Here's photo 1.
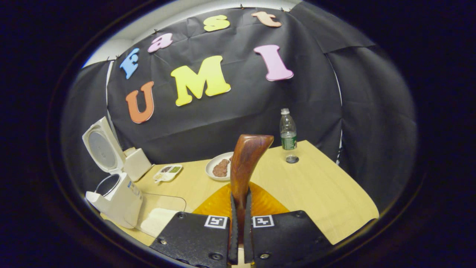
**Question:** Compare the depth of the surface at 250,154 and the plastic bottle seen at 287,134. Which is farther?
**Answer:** The plastic bottle seen at 287,134

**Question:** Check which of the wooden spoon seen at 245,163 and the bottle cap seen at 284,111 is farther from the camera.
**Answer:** The bottle cap

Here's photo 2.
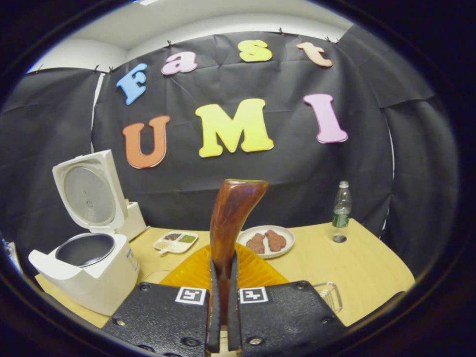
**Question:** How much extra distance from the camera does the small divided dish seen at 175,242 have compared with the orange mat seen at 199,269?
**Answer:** 43.8 cm

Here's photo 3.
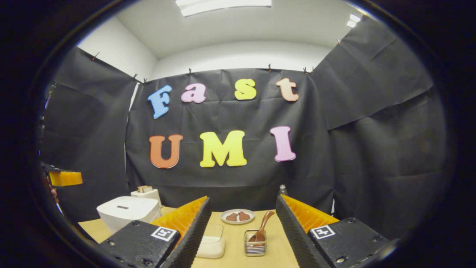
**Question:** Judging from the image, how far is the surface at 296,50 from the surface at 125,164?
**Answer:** 277.3 cm

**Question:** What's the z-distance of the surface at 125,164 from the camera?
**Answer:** 82.3 cm

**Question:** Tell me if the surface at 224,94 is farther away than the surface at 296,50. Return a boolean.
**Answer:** False

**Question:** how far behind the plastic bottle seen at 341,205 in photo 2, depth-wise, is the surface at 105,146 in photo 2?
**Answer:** 30.8 cm

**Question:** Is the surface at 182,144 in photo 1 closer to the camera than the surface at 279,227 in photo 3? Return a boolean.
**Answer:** False

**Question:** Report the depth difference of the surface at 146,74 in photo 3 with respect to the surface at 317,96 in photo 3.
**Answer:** 63.1 cm

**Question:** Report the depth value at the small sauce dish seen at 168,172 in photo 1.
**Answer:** 51.9 cm

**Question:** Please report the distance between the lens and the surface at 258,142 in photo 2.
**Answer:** 71.6 cm

